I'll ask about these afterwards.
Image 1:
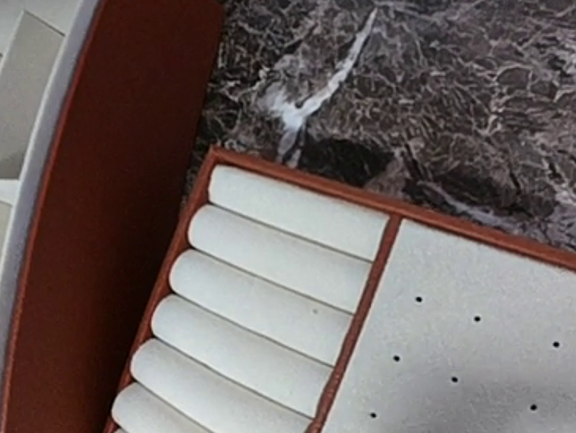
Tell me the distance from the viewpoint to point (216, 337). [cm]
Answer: approximately 14.2 cm
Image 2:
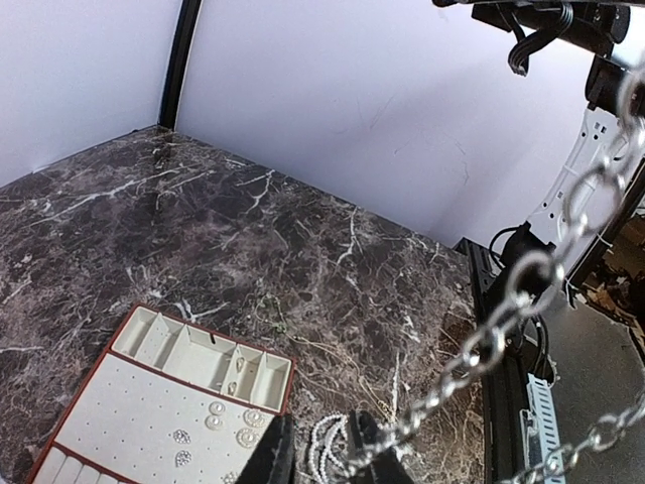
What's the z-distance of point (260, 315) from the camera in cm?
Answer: approximately 35.6 cm
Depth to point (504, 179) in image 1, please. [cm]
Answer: approximately 13.9 cm
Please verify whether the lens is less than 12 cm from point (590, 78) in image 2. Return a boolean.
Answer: false
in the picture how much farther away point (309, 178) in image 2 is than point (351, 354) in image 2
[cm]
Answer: approximately 37.6 cm
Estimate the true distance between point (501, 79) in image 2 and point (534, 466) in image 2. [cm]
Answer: approximately 60.1 cm
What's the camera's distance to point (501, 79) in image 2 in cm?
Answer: approximately 51.4 cm
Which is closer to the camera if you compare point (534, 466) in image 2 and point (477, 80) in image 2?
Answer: point (534, 466) in image 2
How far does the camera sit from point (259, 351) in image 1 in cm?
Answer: approximately 13.5 cm
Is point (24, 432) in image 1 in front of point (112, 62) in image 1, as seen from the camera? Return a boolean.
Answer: true
